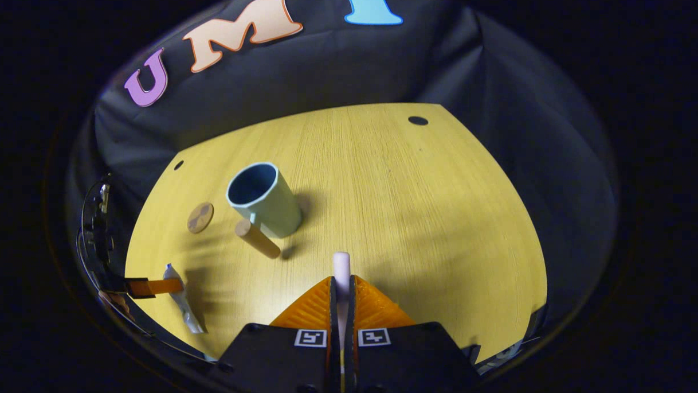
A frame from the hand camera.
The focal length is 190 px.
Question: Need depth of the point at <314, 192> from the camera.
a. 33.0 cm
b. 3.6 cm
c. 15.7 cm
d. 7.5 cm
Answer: a.

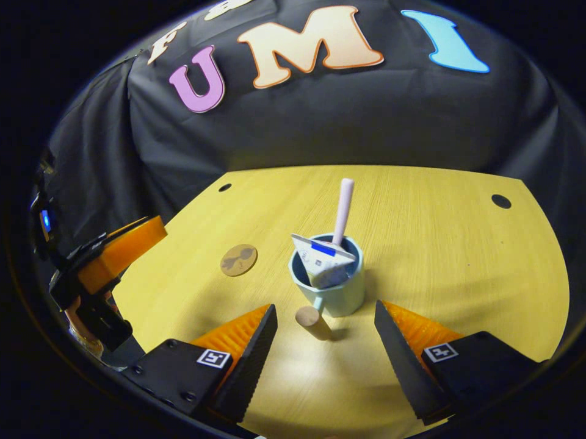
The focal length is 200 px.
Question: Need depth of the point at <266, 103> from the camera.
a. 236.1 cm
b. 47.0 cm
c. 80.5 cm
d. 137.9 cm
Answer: b.

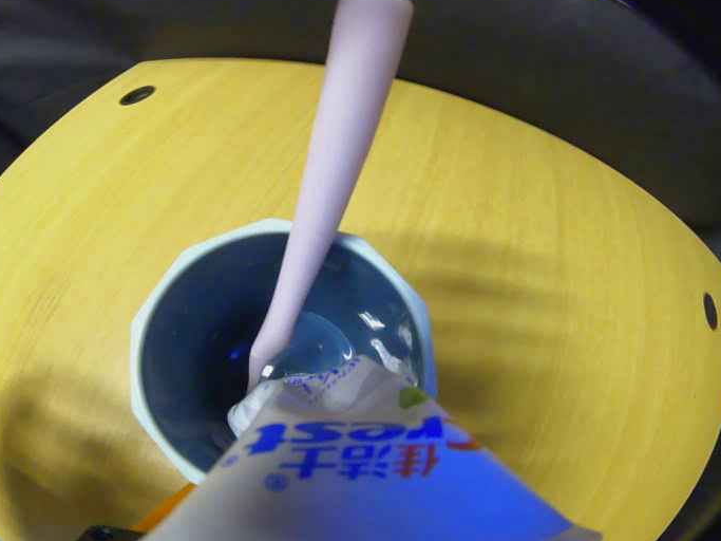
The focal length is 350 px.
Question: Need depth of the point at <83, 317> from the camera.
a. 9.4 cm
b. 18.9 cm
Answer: b.

